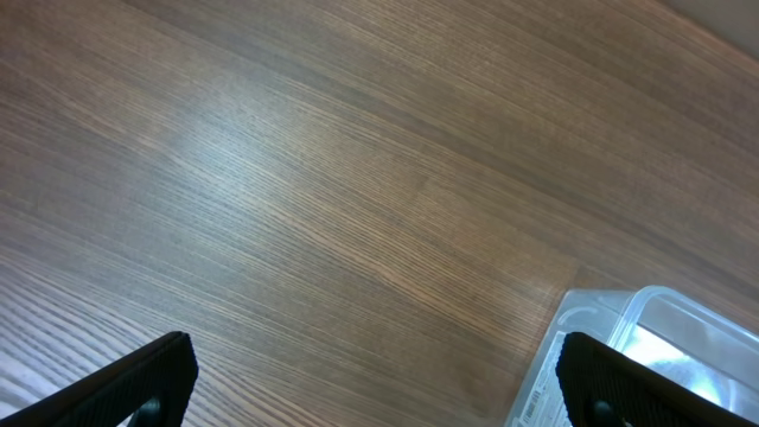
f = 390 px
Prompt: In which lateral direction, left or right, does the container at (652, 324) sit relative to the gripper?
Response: right

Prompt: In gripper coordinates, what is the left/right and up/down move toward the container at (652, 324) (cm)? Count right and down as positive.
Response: [25.4, 17.6]

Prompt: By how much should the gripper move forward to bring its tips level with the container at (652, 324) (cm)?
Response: 20.5

